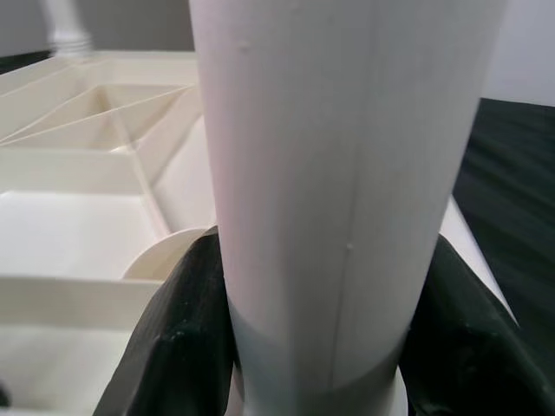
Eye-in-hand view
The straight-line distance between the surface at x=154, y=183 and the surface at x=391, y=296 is 8.9 inches.
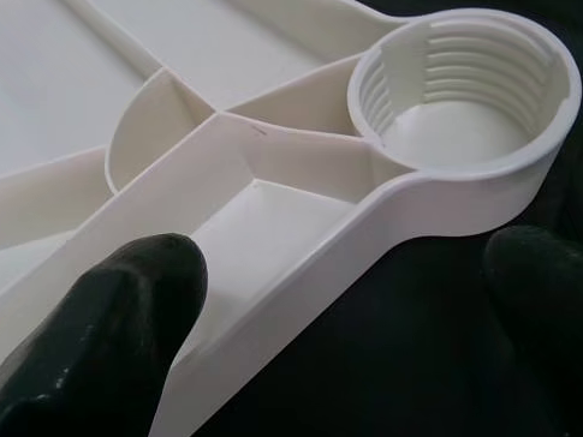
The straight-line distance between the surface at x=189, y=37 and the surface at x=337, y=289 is 4.7 inches.
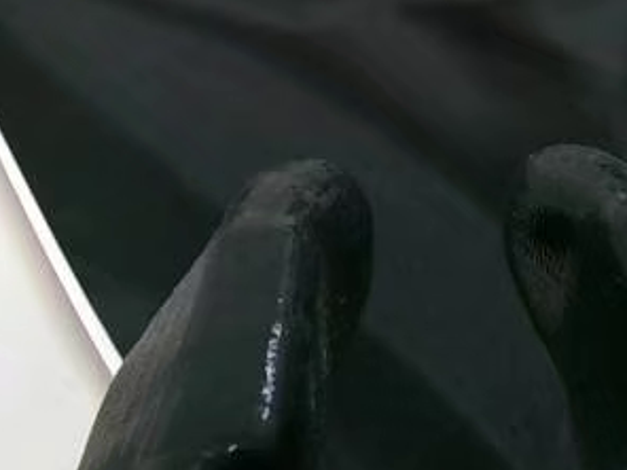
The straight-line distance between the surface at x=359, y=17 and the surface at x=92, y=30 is 3.7 inches.
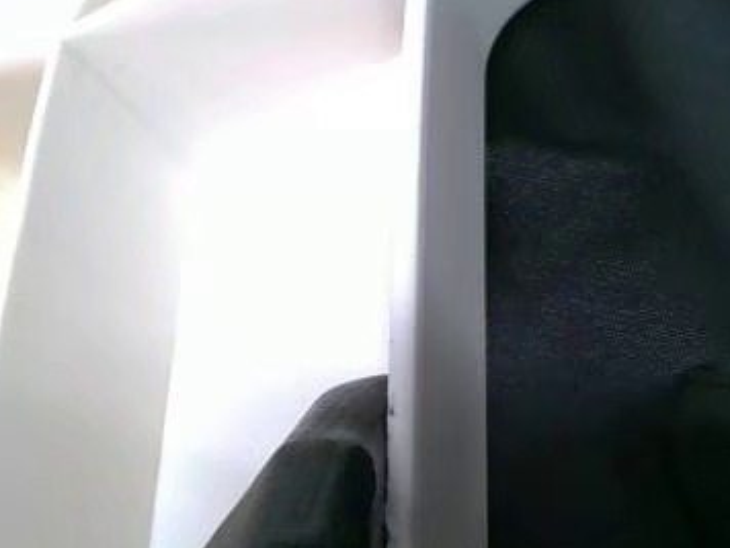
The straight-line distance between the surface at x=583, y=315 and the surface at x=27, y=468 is 3.0 inches.
